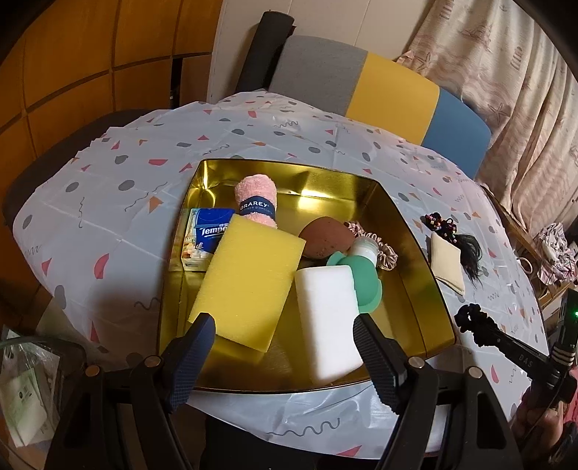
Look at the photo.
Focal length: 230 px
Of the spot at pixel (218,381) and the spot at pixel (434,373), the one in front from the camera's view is the spot at pixel (434,373).
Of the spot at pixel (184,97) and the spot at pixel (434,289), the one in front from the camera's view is the spot at pixel (434,289).
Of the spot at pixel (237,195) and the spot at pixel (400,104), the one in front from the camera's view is the spot at pixel (237,195).
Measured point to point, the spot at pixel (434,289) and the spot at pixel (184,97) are 1358mm apart.
